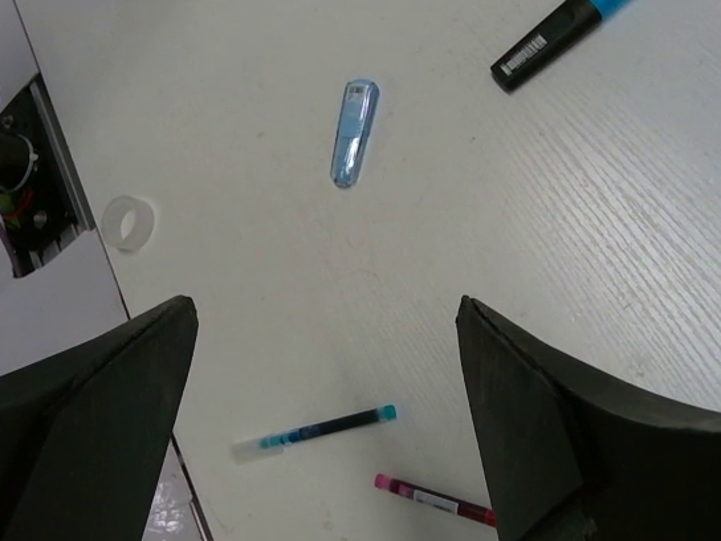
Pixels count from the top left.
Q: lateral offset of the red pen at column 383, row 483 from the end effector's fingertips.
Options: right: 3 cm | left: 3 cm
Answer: right: 3 cm
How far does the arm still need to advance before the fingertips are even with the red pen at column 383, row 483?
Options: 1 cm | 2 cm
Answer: 2 cm
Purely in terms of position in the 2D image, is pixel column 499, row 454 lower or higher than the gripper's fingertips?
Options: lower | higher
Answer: lower
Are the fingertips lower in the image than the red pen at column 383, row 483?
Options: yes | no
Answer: no
